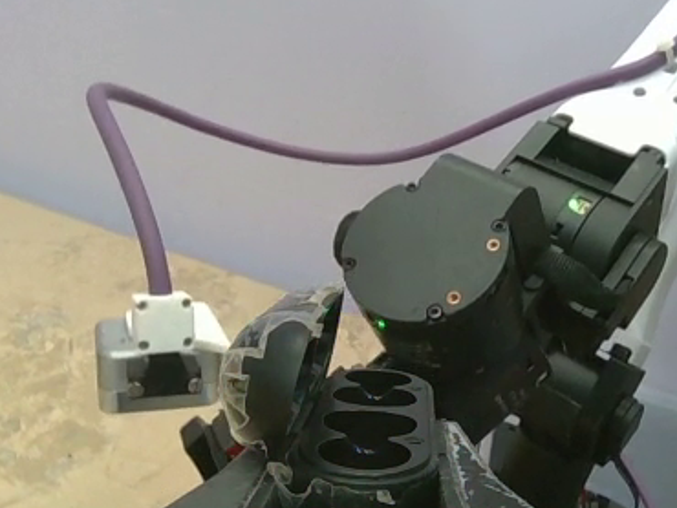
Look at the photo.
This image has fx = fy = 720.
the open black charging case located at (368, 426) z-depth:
5.0 inches
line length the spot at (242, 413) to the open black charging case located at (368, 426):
1.1 inches
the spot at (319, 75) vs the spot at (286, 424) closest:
the spot at (286, 424)
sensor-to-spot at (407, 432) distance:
5.0 inches
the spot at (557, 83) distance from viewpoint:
27.6 inches
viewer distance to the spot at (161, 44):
31.8 inches
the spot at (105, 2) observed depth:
32.0 inches
